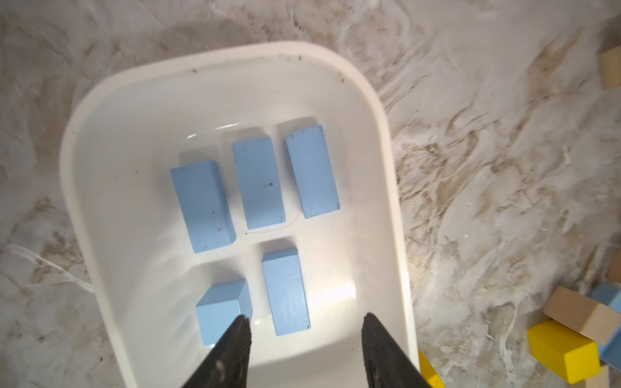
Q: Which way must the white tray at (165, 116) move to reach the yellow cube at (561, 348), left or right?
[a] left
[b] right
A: b
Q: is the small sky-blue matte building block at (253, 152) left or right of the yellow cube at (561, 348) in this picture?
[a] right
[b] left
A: b
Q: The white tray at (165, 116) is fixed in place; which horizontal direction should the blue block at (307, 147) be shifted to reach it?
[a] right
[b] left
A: b
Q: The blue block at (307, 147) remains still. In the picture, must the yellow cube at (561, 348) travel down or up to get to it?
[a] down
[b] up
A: b
